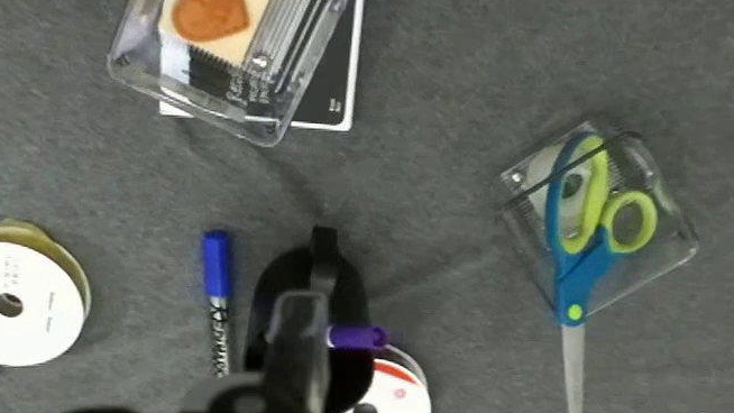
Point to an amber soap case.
amber soap case not found
Range to the spot at x=157, y=385? Answer in inches.
24.8 inches
Estimate the distance that separates the spot at x=228, y=295 and the spot at x=342, y=222. Answer in inches.
3.8 inches
Checking: how far is the tray at pixel x=654, y=256 from my camera right now? Answer in inches.
21.4 inches
